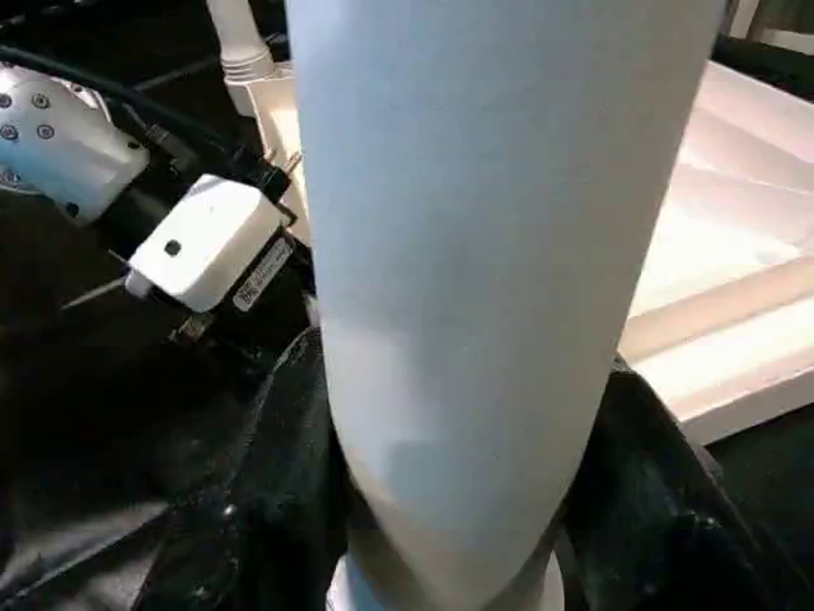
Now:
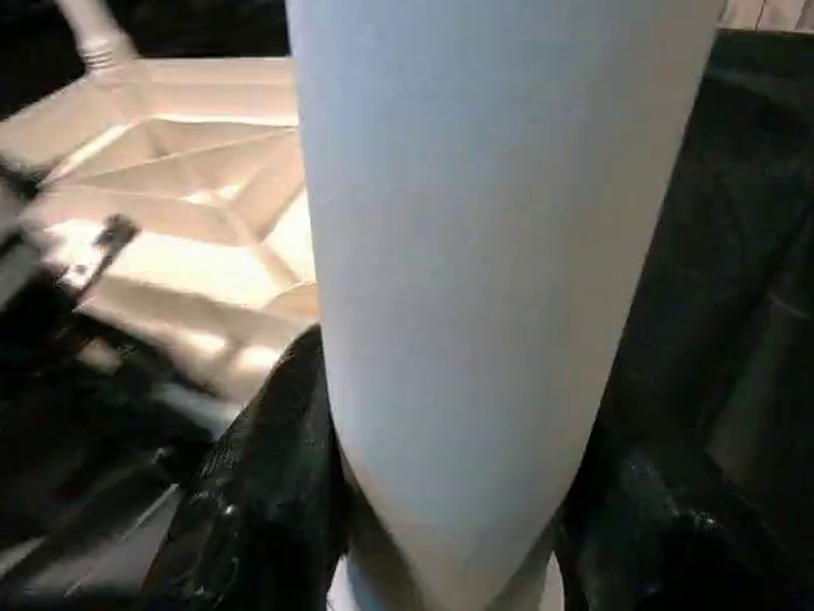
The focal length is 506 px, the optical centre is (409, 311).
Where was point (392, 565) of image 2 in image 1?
on the gripper
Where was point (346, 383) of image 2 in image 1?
on the gripper
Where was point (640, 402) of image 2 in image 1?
on the gripper
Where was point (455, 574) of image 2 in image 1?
moved
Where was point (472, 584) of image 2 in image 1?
moved
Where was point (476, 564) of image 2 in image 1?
moved
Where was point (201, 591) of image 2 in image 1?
on the gripper
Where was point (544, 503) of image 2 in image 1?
on the gripper
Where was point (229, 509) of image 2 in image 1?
on the gripper
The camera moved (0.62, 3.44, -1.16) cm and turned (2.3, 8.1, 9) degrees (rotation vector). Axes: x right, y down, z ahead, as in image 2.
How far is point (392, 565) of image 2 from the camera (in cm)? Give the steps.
In image 1: it moves with the camera, so can't triangulate
Depth by eye ≈ 7.6 cm
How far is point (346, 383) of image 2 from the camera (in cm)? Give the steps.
In image 1: it moves with the camera, so can't triangulate
Depth by eye ≈ 6.5 cm
